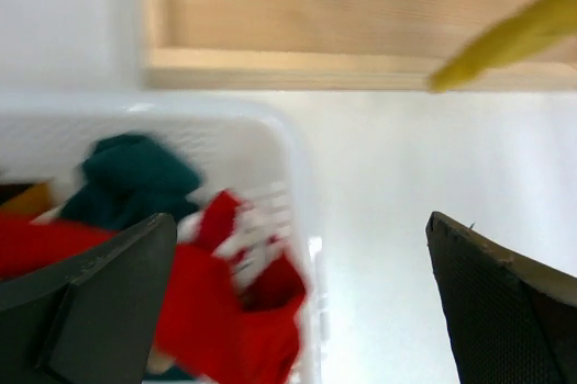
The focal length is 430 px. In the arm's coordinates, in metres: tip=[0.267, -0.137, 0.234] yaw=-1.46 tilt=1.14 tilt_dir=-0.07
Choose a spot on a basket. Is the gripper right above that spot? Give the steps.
Basket: pixel (32, 135)
Where the gripper would land: (222, 245)
Gap right in the picture ~ -0.116 m
Gap up in the picture ~ 0.063 m
Picture right, in the arm's axes = (cos(yaw), sin(yaw)) = (cos(-1.46), sin(-1.46)) = (0.111, -0.994)
Picture up, in the arm's axes = (-sin(yaw), cos(yaw)) = (0.994, 0.111)
Move = gap right * picture right + gap up * picture up = -0.116 * (0.111, -0.994) + 0.063 * (0.994, 0.111) = (0.050, 0.122) m
Target = tip + move = (0.267, -0.137) + (0.050, 0.122) = (0.317, -0.015) m
Distance to move = sqrt(0.050**2 + 0.122**2) = 0.132 m
Lined up (within 0.02 m)? 0.132 >= 0.02, so no
